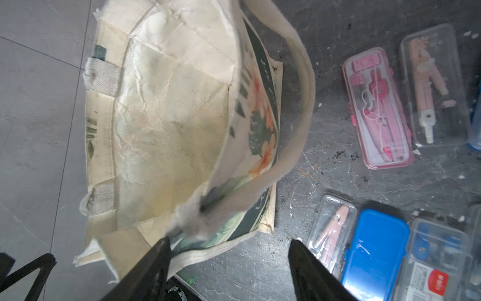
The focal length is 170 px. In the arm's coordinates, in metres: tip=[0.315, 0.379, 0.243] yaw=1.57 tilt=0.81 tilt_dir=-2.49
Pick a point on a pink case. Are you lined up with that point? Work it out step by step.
Pink case: at (378, 117)
Spot straight below the gripper: (306, 201)
Offset right in the image ≈ 0.104 m
Offset up in the image ≈ 0.117 m
Image right, in the arm's axes = (cos(yaw), sin(yaw)) = (cos(1.57), sin(1.57)) = (0.001, 1.000)
Image up, in the arm's axes = (-sin(yaw), cos(yaw)) = (-1.000, 0.001)
Move = offset right × image right + offset up × image up = 0.104 × (0.001, 1.000) + 0.117 × (-1.000, 0.001) = (-0.117, 0.104) m
New position = tip + move = (0.315, 0.379) + (-0.117, 0.104) = (0.198, 0.483) m
Distance to move = √((-0.117)² + 0.104²) = 0.157 m
Lined up (within 0.02 m)? 0.157 ≥ 0.02, so no
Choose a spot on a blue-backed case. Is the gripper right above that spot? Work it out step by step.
Blue-backed case: at (374, 255)
Spot straight below the gripper: (306, 201)
Offset right in the image ≈ 0.084 m
Offset up in the image ≈ -0.059 m
Image right, in the arm's axes = (cos(yaw), sin(yaw)) = (cos(1.57), sin(1.57)) = (0.001, 1.000)
Image up, in the arm's axes = (-sin(yaw), cos(yaw)) = (-1.000, 0.001)
Move = offset right × image right + offset up × image up = 0.084 × (0.001, 1.000) + (-0.059) × (-1.000, 0.001) = (0.059, 0.084) m
New position = tip + move = (0.315, 0.379) + (0.059, 0.084) = (0.374, 0.463) m
Distance to move = √(0.059² + 0.084²) = 0.103 m
Lined up (within 0.02 m)? 0.103 ≥ 0.02, so no
